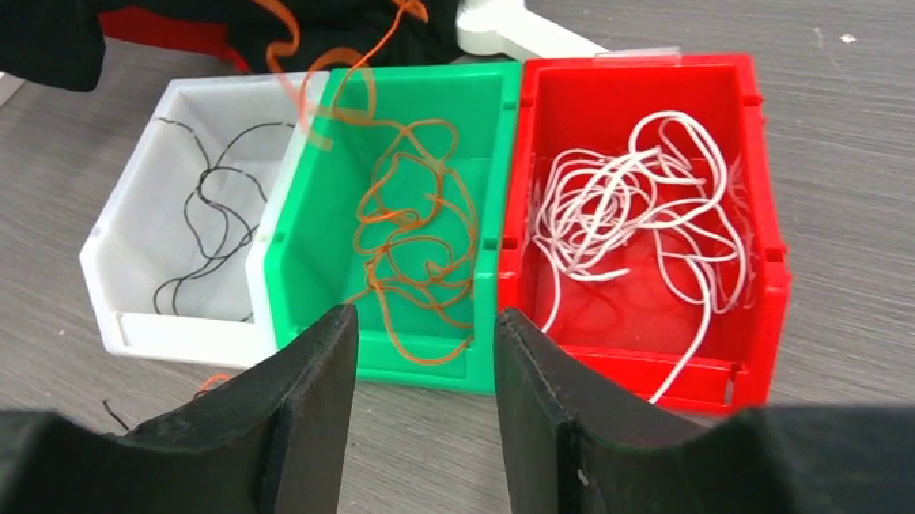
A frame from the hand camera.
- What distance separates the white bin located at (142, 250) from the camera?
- About 367 millimeters
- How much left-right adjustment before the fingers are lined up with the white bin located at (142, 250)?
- Left: 179 millimeters
